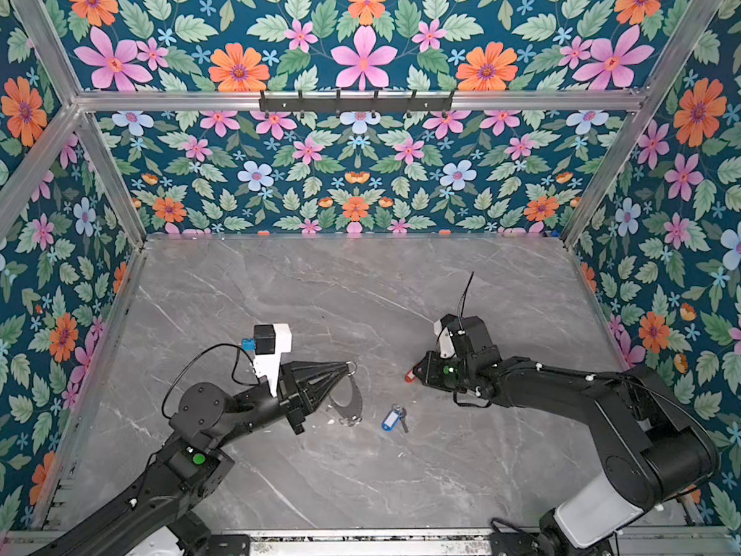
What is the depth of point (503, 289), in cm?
112.0
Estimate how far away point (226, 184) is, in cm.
114.4
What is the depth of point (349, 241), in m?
1.228
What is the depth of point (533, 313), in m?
1.079
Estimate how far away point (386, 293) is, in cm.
111.9
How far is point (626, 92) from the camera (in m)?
0.946
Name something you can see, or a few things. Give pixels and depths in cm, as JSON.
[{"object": "blue-capped key", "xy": [392, 416], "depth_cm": 91.5}, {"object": "black hook rail", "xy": [302, 105], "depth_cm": 93.5}]
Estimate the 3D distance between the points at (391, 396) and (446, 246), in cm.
46.9
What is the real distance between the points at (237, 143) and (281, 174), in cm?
13.0
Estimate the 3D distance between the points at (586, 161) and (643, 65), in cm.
23.0
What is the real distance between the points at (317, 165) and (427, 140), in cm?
26.5
